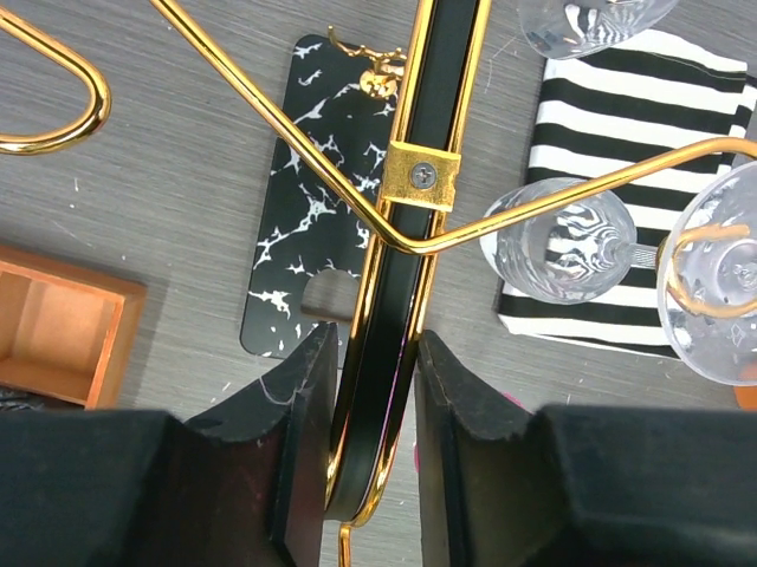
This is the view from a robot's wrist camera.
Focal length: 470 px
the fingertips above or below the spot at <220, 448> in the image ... above
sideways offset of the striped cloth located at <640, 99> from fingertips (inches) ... 9.3 right
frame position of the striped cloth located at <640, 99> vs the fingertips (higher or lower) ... higher
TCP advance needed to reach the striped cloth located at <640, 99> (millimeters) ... 312
